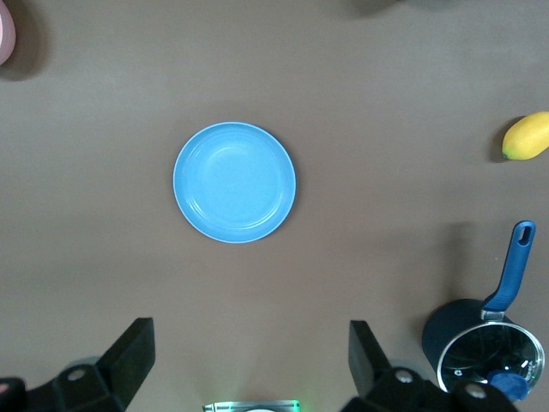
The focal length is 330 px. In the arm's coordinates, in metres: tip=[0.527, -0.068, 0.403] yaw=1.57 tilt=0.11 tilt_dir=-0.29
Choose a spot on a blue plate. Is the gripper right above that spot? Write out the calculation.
Blue plate: pixel (233, 172)
Going straight down, the gripper lands at: (275, 189)
Gap right in the picture ≈ -0.070 m
Gap up in the picture ≈ 0.029 m
Picture right, in the arm's axes = (cos(yaw), sin(yaw)) = (cos(1.57), sin(1.57)) = (0.001, 1.000)
Picture up, in the arm's axes = (-sin(yaw), cos(yaw)) = (-1.000, 0.001)
Move = gap right * picture right + gap up * picture up = -0.070 * (0.001, 1.000) + 0.029 * (-1.000, 0.001) = (-0.029, -0.070) m
New position = tip + move = (0.527, -0.068) + (-0.029, -0.070) = (0.498, -0.138) m
Length of the move = sqrt((-0.029)^2 + (-0.070)^2) = 0.076 m
Lined up (within 0.02 m)? 0.076 >= 0.02, so no
